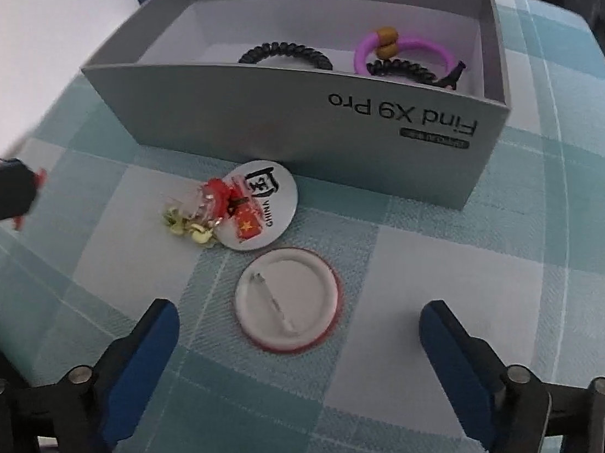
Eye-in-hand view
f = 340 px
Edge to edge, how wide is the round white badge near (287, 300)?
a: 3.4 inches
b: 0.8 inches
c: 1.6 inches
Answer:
c: 1.6 inches
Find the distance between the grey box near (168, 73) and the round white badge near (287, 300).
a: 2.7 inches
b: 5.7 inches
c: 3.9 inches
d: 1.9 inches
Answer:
c: 3.9 inches
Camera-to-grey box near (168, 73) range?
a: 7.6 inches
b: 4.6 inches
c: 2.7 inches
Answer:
b: 4.6 inches
